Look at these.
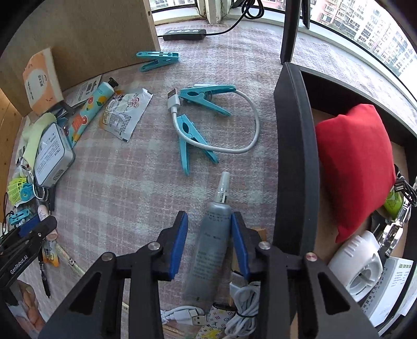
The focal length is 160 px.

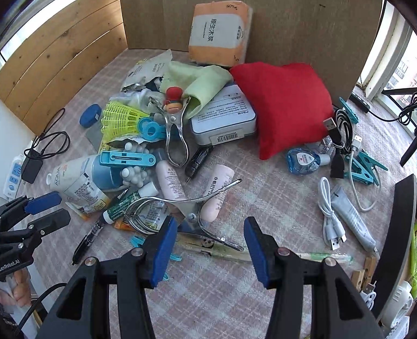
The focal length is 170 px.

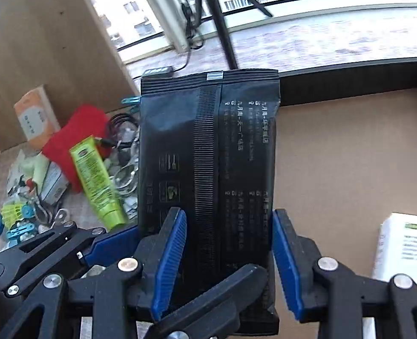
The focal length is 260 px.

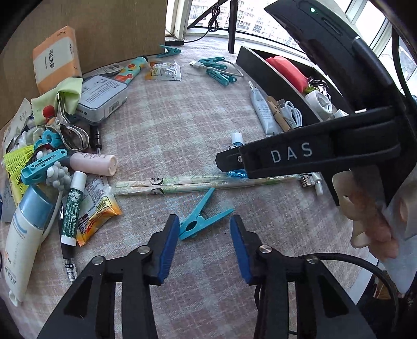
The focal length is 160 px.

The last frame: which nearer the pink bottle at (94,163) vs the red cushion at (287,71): pink bottle
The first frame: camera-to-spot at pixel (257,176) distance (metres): 0.134
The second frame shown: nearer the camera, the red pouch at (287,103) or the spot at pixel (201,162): red pouch at (287,103)
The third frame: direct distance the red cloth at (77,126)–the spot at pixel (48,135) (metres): 0.100
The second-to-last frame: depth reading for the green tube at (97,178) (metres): 0.348
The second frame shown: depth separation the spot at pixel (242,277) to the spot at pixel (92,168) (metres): 0.022
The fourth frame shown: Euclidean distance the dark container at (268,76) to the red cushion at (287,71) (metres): 0.055
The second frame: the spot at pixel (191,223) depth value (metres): 0.150
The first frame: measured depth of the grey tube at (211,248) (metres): 0.115
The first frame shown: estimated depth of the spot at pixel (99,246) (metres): 0.132
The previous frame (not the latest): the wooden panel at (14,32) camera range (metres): 0.331
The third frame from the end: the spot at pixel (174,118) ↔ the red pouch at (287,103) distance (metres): 0.116
